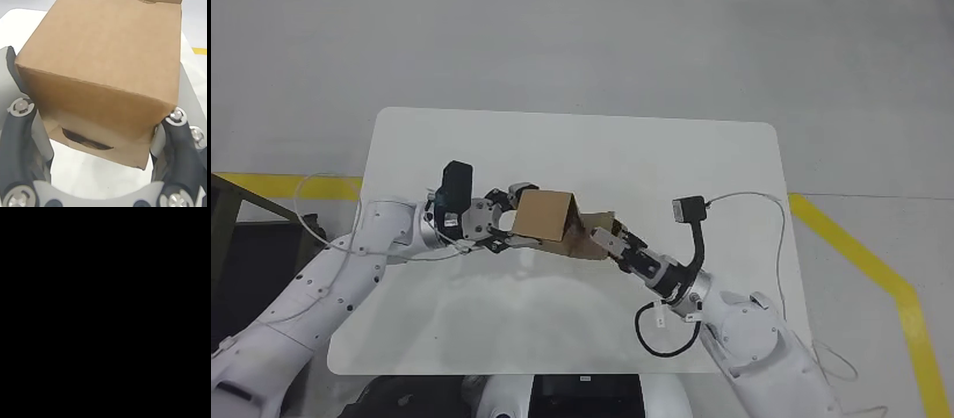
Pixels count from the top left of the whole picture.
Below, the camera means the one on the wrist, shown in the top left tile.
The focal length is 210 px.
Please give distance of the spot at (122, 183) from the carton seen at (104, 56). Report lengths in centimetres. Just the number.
25.8
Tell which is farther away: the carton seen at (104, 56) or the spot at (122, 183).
spot at (122, 183)
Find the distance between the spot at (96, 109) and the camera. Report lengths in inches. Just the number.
4.1
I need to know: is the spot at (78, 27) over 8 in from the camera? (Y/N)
N.
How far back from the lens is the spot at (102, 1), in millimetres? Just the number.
120
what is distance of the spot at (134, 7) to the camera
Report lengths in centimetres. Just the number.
11.9
